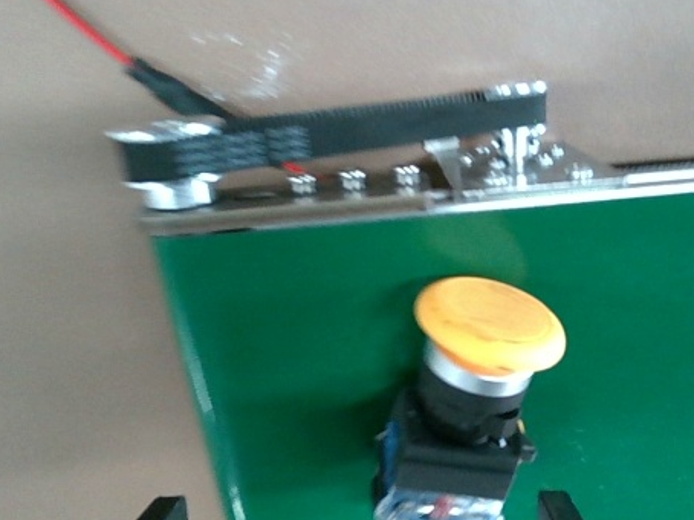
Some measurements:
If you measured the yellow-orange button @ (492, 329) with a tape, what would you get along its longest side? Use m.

0.042

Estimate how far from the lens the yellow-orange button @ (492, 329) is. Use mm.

156

